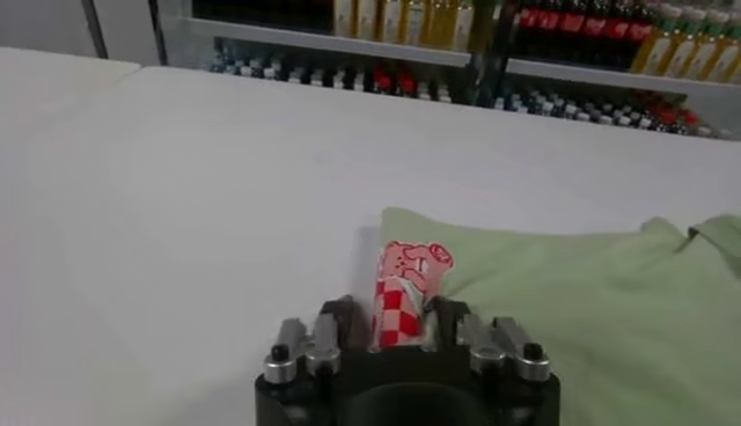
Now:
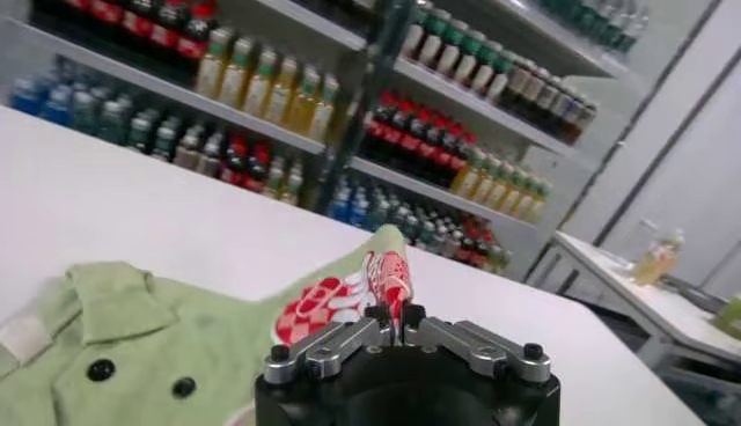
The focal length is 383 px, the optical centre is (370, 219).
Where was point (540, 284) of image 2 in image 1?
out of view
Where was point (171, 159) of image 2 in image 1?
hidden
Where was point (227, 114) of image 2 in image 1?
[365, 48]
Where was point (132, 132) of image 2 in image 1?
hidden
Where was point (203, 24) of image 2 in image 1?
out of view
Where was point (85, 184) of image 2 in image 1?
[301, 124]
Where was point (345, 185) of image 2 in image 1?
[495, 96]
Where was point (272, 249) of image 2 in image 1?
[484, 154]
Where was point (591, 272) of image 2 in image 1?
out of view
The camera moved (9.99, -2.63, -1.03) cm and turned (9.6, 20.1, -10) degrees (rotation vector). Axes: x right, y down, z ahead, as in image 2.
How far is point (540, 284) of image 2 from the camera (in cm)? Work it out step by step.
Same point in image 1: out of view, so can't triangulate
Depth by eye ≈ 153.9 cm
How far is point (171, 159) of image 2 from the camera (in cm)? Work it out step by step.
Same point in image 1: hidden, so can't triangulate
Depth by eye ≈ 123.9 cm
